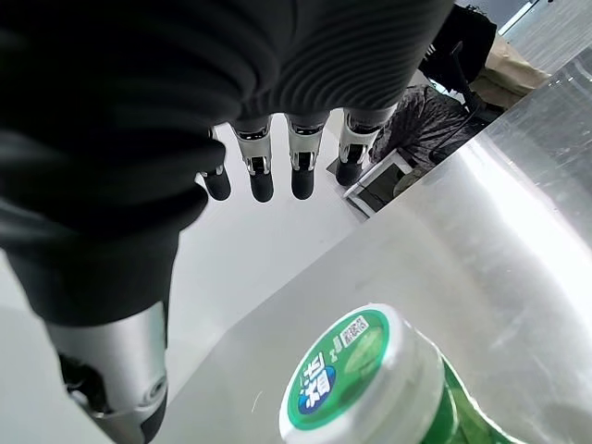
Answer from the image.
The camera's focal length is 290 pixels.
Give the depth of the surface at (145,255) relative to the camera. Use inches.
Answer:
2.6 in
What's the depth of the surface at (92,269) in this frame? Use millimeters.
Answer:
59 mm
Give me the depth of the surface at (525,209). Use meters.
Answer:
0.202 m
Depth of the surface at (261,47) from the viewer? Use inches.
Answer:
2.4 in
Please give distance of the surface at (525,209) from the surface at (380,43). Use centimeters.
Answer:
19.9 cm
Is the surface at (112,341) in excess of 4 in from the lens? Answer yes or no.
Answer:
No
